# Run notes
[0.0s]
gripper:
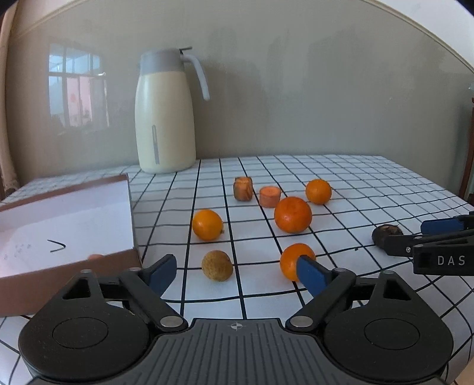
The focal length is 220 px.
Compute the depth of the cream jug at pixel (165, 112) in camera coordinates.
~398 mm
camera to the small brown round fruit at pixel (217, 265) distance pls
~175 mm
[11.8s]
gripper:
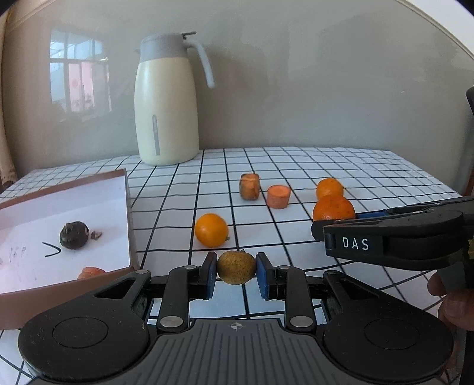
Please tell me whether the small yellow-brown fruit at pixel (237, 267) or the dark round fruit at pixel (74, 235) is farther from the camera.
the dark round fruit
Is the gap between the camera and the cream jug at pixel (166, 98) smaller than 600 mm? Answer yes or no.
yes
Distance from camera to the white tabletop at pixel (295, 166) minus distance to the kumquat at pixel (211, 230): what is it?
~209 mm
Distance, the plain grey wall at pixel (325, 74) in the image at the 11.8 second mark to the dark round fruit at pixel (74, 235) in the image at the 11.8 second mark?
~610 mm
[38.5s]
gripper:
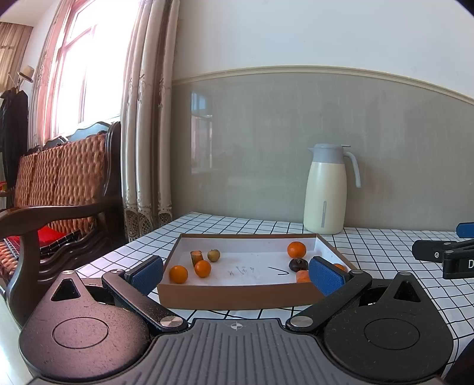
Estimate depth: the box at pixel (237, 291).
~303 mm
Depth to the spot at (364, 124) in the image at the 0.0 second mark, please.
~568 mm
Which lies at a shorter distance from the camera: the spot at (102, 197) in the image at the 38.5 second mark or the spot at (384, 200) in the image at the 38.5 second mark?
the spot at (384, 200) in the image at the 38.5 second mark
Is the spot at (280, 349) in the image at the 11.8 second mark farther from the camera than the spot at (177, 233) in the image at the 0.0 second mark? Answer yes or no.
no
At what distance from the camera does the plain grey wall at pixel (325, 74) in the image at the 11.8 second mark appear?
~464 mm
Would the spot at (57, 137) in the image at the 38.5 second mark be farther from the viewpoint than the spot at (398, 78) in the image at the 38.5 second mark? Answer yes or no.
yes
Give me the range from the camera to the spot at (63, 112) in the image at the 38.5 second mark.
~1294 mm
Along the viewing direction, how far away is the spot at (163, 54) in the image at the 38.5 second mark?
~711 mm
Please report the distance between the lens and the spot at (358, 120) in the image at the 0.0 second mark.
~561 mm
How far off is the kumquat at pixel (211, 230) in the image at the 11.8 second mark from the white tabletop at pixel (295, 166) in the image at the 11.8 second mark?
~270 mm
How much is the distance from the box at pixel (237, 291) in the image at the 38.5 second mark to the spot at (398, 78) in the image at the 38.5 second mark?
~876 mm
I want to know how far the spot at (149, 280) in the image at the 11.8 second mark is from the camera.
~91 mm
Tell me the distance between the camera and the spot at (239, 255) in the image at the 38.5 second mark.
~494 mm
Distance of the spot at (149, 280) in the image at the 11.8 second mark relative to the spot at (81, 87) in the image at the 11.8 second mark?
~595 mm
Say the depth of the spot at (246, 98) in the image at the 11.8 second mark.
~484 mm
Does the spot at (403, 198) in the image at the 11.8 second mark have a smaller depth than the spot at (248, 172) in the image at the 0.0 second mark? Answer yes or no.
yes
